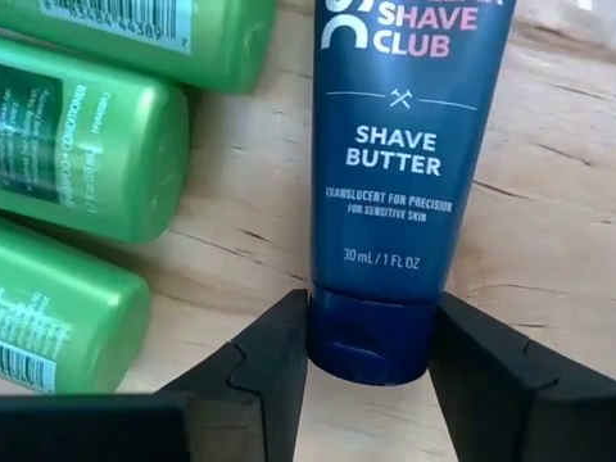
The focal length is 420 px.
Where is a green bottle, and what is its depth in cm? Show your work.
Pixel: (50, 140)
Edge pixels: (19, 213), (61, 54)
Size in the image = sqrt((61 - 19)^2 + (213 - 54)^2) = 164 px
Real size: about 3.5 cm
Depth = focal length * real size / size in the image = 420 * 3.5 / 164 = 9.0 cm
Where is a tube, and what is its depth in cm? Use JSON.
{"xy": [407, 51], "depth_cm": 6.8}
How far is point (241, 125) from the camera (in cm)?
10.3
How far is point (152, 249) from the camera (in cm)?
11.4
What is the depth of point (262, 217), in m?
0.108
